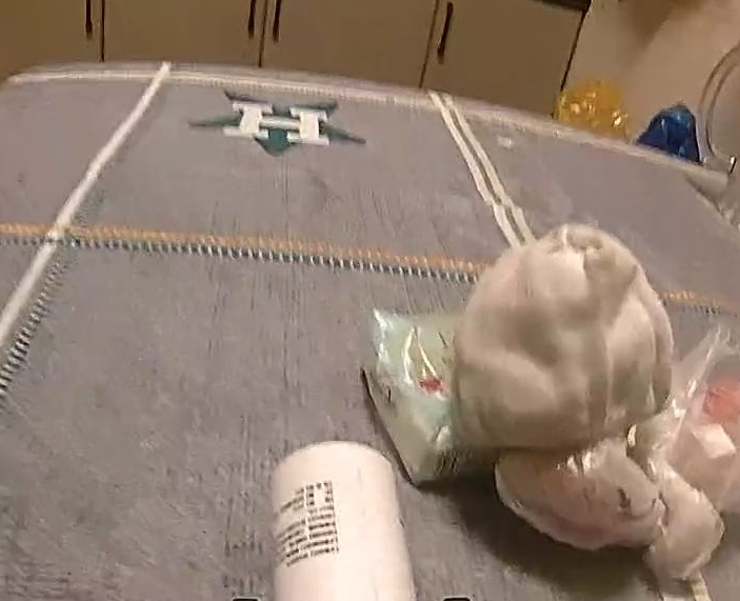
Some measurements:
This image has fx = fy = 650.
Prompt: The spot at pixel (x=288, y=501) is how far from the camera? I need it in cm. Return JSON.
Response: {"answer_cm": 12.3}

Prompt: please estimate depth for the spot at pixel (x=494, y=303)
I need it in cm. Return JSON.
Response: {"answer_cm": 14.9}

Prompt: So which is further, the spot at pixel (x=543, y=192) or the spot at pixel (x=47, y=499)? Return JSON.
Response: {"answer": "spot at pixel (x=543, y=192)"}

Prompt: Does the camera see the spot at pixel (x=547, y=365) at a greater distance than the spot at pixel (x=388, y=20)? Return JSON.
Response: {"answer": false}

